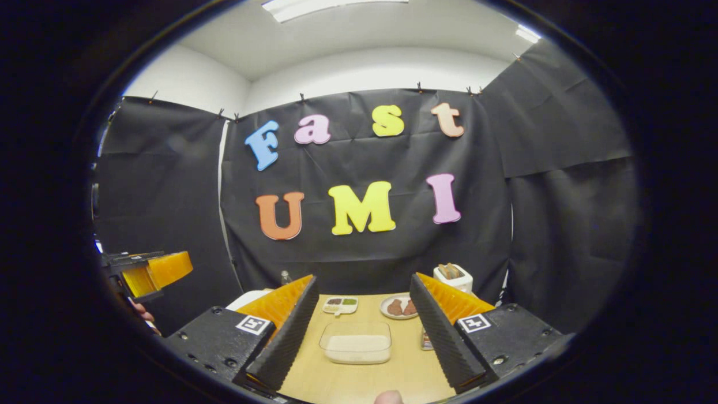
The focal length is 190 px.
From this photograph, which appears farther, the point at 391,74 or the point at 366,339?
the point at 391,74

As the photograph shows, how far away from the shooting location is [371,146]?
1.055 m

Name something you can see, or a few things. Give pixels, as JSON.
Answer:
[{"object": "metal chopstick holder", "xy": [427, 342]}]

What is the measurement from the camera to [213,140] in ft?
2.731

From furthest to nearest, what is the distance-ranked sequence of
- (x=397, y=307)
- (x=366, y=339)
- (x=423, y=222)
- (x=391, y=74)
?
(x=391, y=74) → (x=423, y=222) → (x=397, y=307) → (x=366, y=339)

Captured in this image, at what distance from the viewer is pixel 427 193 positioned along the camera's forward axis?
0.998m

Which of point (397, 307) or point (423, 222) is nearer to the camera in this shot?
point (397, 307)

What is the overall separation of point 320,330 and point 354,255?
52.1 cm

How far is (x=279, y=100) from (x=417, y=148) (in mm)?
1226

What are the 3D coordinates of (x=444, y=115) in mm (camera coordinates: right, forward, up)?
(583, 1034, 671)

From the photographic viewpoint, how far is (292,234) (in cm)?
101.5

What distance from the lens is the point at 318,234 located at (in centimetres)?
102.0

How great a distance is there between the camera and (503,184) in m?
0.910

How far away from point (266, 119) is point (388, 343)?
1572mm

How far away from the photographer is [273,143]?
1049 mm

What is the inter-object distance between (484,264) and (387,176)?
86.7cm

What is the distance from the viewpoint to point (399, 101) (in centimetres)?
108.8

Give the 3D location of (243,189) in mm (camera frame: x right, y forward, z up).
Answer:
(-752, 1034, 100)
